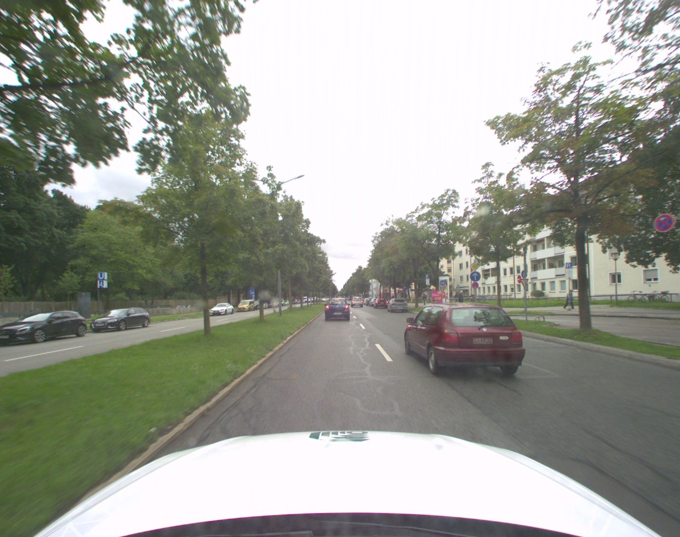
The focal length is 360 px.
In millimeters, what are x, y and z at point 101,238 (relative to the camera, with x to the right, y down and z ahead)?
(-29168, -3602, 43499)

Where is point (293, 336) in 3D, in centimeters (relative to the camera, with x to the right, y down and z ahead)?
(-182, 259, 1345)

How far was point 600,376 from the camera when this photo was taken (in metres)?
6.58

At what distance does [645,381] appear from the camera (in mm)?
6237

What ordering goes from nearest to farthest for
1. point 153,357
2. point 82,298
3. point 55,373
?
point 55,373 < point 153,357 < point 82,298

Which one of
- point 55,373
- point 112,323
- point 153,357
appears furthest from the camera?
point 112,323

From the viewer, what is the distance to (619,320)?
1940 cm

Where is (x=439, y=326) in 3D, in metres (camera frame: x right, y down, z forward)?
(1.75, 1.04, 6.32)

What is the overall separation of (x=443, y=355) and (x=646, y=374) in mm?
4086

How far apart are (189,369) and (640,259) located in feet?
87.2

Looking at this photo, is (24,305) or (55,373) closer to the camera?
(55,373)

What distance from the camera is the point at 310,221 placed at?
2109 centimetres

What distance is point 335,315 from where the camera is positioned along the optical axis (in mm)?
22744

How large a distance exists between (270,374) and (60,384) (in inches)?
131

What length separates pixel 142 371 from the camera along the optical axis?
251 inches

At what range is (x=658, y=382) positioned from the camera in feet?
20.1

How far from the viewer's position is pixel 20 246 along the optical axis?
1441 inches

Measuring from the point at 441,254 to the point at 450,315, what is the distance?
26.4m

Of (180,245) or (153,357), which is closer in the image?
(153,357)

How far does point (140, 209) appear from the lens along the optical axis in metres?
9.55

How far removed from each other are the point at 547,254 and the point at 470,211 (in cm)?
3995

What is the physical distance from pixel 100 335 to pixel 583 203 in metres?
22.8

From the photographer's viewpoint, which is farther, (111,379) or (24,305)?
(24,305)
